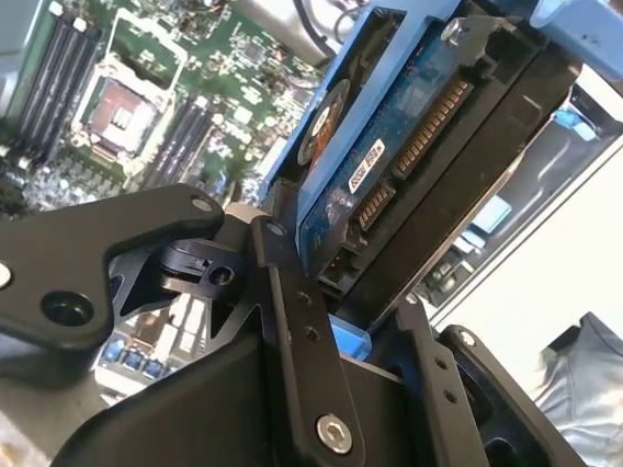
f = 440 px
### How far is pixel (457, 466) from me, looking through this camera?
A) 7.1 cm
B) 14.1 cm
A

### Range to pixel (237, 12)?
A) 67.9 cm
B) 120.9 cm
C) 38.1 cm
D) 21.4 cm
C

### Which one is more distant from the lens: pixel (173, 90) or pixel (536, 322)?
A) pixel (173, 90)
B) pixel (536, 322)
B

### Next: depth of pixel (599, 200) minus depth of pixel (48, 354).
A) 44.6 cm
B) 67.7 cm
A

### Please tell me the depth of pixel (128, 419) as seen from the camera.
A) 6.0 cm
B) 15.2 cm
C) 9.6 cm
A

